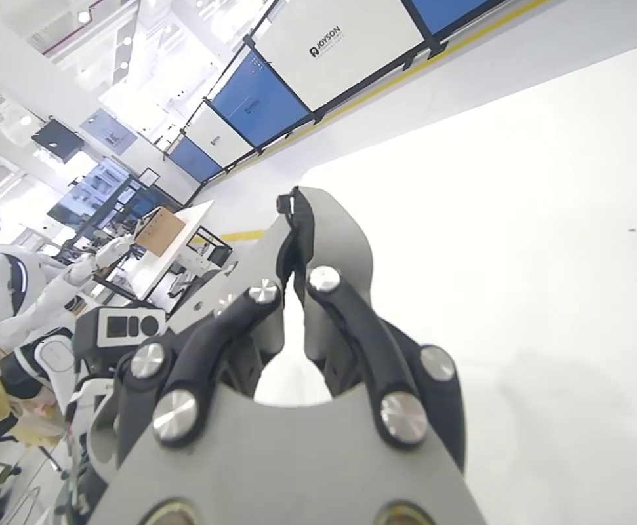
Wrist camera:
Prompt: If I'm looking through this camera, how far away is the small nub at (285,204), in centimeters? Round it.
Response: 12 cm

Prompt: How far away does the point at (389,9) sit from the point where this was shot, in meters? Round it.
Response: 1.85 m

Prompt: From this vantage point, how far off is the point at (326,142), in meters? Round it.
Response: 2.45 m

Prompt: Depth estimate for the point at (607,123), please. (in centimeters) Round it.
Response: 26 cm

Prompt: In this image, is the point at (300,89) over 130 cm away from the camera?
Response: yes

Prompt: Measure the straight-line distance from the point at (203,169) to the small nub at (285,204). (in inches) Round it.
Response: 207 in

